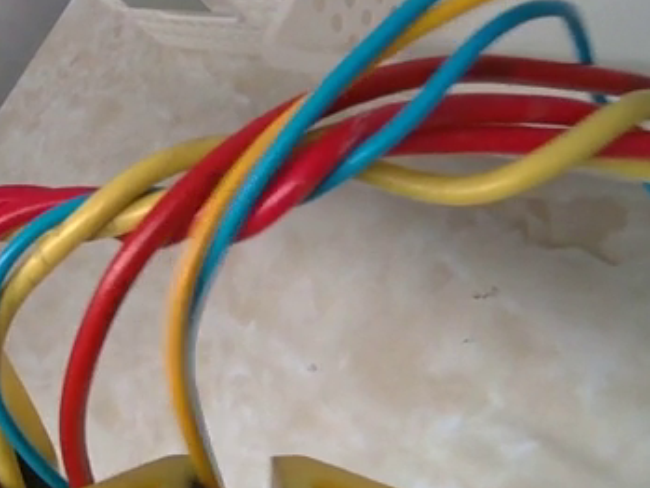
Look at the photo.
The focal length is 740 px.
[request] What is the Euclidean distance between the surface at <45, 256> and the surface at <356, 338>?
1. 14 cm
2. 7 cm
3. 26 cm
[reply] 3
[request] What's the distance from my viewpoint to the surface at <477, 386>?
1. 30 cm
2. 15 cm
[reply] 1
[request] Which of the surface at <243, 205> and the surface at <427, 287> is at the greater distance from the camera?
1. the surface at <243, 205>
2. the surface at <427, 287>
[reply] 2
[request] Which one is farther, camera-wise: the surface at <356, 338> or the surface at <45, 256>?
1. the surface at <45, 256>
2. the surface at <356, 338>
[reply] 2
